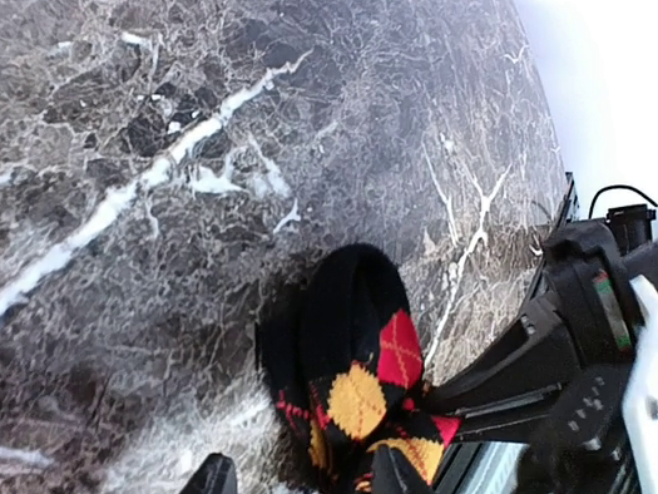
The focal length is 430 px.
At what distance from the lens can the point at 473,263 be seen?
0.292m

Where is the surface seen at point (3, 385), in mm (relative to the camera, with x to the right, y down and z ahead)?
(-82, 36, 83)

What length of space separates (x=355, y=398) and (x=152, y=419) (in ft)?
0.246

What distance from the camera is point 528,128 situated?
1.535 ft

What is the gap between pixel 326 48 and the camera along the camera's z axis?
0.192m

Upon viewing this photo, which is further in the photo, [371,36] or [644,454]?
[371,36]

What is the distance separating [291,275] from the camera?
163mm

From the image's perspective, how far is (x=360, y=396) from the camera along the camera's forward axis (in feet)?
0.518

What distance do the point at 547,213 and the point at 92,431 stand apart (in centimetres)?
52.6

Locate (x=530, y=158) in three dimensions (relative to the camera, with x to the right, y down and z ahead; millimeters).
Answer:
(235, -100, 456)

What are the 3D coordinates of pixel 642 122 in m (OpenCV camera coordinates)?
(0.541, -0.208, 0.584)

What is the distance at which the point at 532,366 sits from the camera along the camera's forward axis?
0.140m

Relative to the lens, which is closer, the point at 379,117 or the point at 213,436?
the point at 213,436

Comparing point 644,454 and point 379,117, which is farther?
point 379,117

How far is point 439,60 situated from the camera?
0.950 feet

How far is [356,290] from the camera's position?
0.168m

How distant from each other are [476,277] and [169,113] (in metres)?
0.240

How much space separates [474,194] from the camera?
12.02 inches

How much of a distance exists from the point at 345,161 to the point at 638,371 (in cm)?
14.6

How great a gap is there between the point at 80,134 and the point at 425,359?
0.664 feet

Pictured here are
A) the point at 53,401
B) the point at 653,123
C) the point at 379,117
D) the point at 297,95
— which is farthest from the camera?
the point at 653,123

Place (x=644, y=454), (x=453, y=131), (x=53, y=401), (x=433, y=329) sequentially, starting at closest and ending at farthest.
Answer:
(x=644, y=454)
(x=53, y=401)
(x=433, y=329)
(x=453, y=131)

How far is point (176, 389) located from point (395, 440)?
3.39 inches
